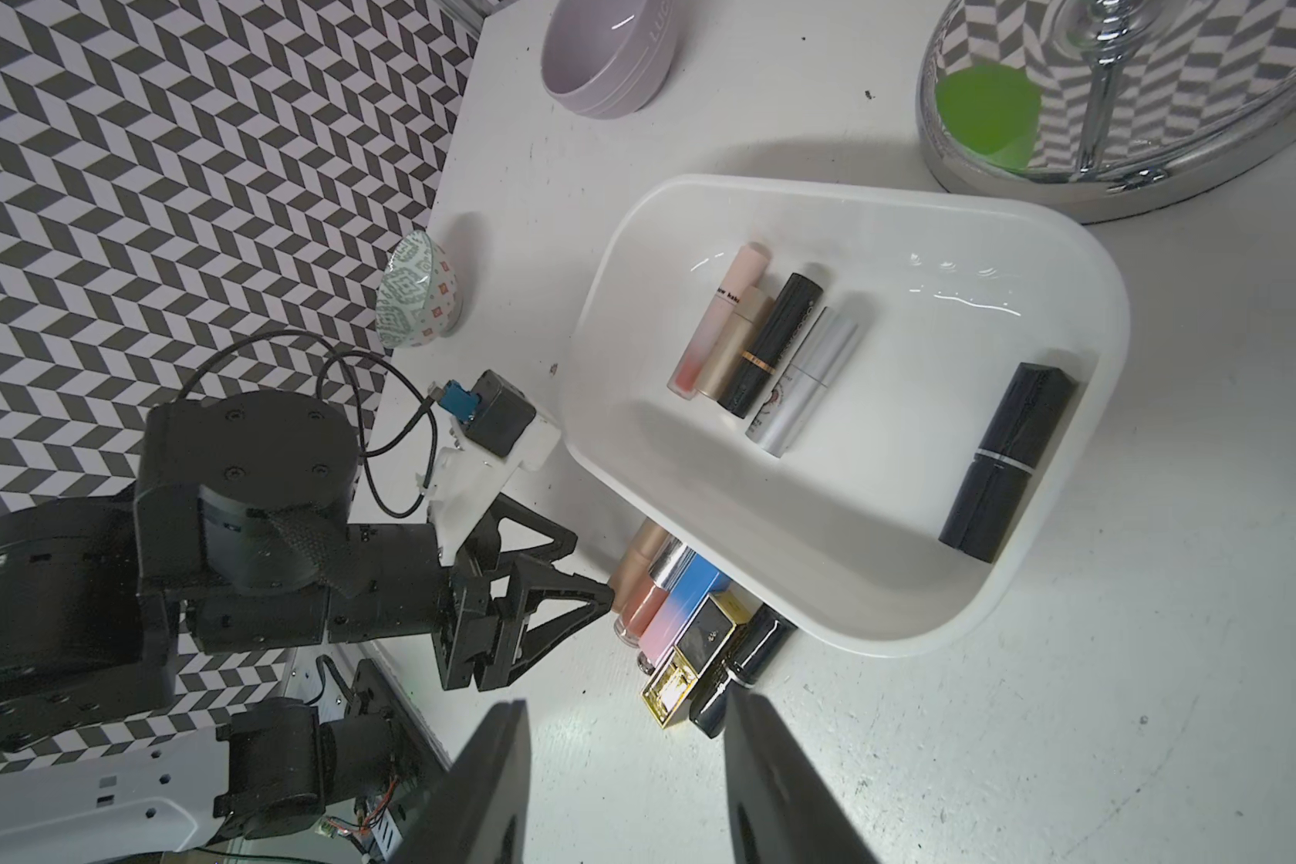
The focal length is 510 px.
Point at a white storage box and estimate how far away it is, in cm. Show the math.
Location: (776, 189)
Opposite edges: (605, 250), (1061, 491)
Span in pixels = √((1061 - 605)² + (491 - 250)²) = 516 px
True span ≈ 24.1 cm
Distance from the camera = focal length × true span / span in pixels = 510 × 24.1 / 516 = 23.8 cm
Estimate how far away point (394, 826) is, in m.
0.434
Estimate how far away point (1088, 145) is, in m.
0.206
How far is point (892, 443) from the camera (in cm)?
24.8
